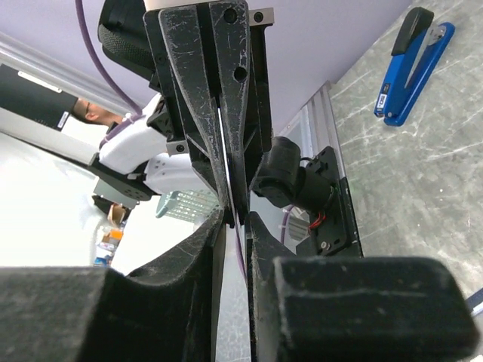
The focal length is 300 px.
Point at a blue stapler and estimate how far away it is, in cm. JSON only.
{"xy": [421, 41], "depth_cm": 39.0}
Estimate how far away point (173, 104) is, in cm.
20.5
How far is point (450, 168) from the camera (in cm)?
32.2
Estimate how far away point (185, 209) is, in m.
0.900
